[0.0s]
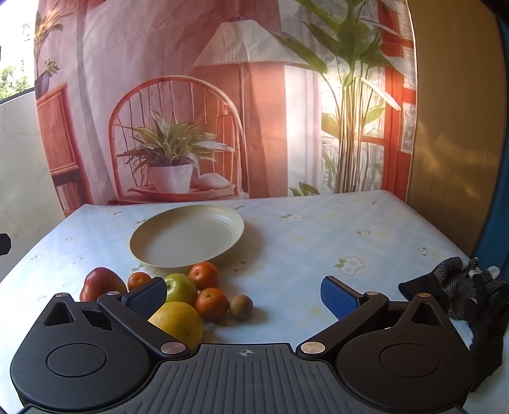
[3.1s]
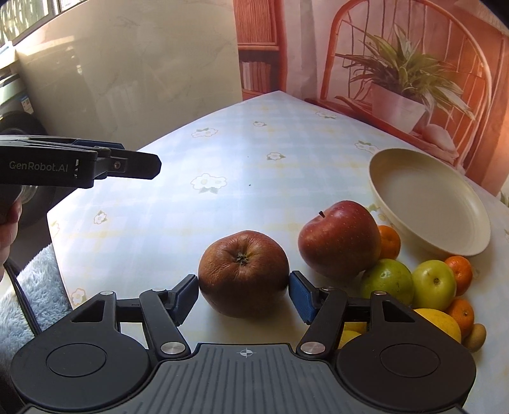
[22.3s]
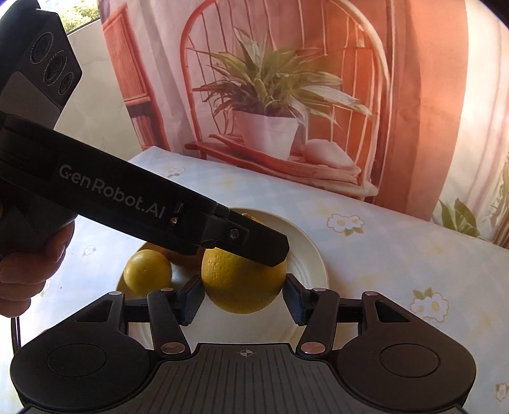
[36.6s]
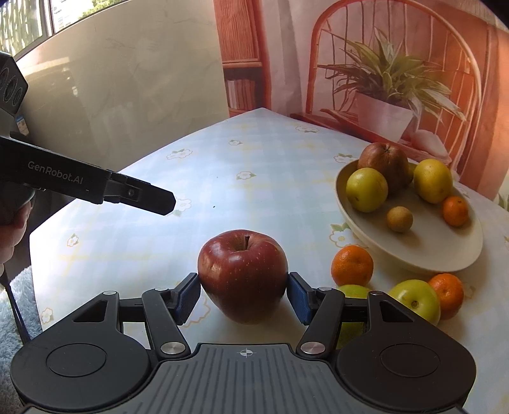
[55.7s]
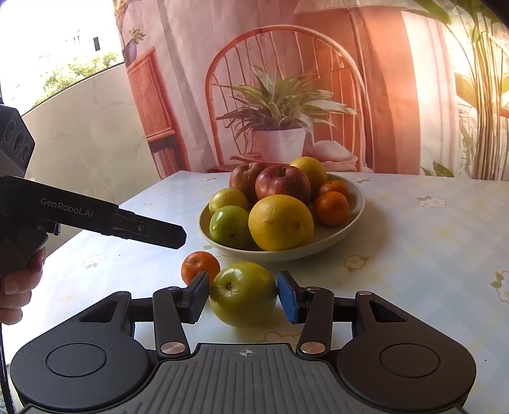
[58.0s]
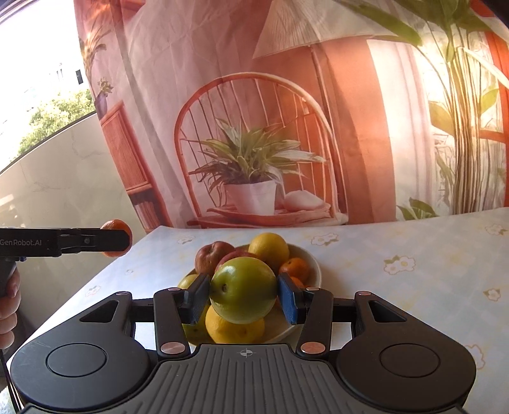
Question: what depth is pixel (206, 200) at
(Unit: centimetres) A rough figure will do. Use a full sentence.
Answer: Seen from the camera, pixel (206, 200) lies at a depth of 65 cm.

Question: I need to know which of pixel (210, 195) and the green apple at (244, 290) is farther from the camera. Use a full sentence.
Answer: Of pixel (210, 195) and the green apple at (244, 290), the one farther from the camera is pixel (210, 195).

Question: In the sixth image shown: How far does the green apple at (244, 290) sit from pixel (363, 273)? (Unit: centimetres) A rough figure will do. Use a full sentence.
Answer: The direct distance between pixel (363, 273) and the green apple at (244, 290) works out to 21 cm.

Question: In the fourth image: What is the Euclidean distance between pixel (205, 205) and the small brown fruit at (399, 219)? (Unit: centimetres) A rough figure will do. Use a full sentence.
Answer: distance from pixel (205, 205) to the small brown fruit at (399, 219) is roughly 22 cm

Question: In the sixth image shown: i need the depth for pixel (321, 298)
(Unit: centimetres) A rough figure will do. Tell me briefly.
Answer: In camera coordinates, pixel (321, 298) has a depth of 9 cm.

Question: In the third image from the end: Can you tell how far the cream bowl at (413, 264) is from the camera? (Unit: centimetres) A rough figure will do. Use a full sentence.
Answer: The cream bowl at (413, 264) has a depth from the camera of 15 cm.

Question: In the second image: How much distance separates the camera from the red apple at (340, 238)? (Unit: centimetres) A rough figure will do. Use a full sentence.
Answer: As far as I can tell, the red apple at (340, 238) is 16 cm from the camera.

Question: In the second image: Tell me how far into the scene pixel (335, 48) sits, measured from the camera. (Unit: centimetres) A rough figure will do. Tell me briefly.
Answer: The image puts pixel (335, 48) at a depth of 43 cm.

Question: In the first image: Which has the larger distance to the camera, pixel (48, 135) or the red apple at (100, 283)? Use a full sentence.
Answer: Between pixel (48, 135) and the red apple at (100, 283), the object deeper in the scene is pixel (48, 135).

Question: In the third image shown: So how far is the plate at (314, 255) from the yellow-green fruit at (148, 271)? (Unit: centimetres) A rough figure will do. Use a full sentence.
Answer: As the crow flies, the plate at (314, 255) to the yellow-green fruit at (148, 271) is 15 cm.

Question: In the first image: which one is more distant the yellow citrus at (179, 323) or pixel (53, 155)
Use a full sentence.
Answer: Ranking the yellow citrus at (179, 323) and pixel (53, 155) by depth, the farther comes out as pixel (53, 155).

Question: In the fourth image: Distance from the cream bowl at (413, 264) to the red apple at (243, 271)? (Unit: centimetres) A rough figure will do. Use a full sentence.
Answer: The straight-line distance between the red apple at (243, 271) and the cream bowl at (413, 264) is 14 cm.

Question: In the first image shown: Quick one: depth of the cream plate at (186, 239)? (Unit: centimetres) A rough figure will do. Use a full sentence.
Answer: The depth at the cream plate at (186, 239) is 40 cm.

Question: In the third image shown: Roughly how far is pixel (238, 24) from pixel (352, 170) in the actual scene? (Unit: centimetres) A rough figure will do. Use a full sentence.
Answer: The direct distance between pixel (238, 24) and pixel (352, 170) works out to 31 cm.

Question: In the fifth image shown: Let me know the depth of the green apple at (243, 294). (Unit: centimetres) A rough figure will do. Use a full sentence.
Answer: The distance from the camera to the green apple at (243, 294) is 13 cm.

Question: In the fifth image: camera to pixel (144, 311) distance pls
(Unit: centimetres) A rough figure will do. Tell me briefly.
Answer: Pixel (144, 311) has a depth from the camera of 9 cm.

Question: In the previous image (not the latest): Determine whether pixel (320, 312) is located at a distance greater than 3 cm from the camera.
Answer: yes

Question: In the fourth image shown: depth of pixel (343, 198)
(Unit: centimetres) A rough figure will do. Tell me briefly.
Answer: Pixel (343, 198) sits 23 cm from the camera.

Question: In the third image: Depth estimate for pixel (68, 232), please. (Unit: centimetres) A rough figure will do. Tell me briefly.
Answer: The distance between the lens and pixel (68, 232) is 10 cm.

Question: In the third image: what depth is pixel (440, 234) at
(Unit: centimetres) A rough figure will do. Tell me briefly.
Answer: Along the camera's viewing axis, pixel (440, 234) is 22 cm out.

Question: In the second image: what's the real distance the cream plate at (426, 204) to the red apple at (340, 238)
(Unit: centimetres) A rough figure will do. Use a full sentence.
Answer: A straight line from the cream plate at (426, 204) to the red apple at (340, 238) would be 19 cm long.

